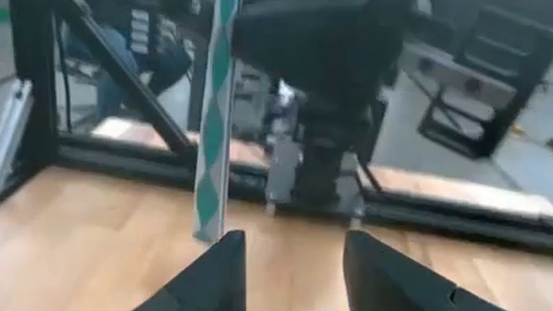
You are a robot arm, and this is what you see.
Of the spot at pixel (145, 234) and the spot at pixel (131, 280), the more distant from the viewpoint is the spot at pixel (145, 234).
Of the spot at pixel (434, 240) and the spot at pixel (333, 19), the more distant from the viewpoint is the spot at pixel (434, 240).
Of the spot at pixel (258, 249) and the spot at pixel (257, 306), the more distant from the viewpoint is the spot at pixel (258, 249).
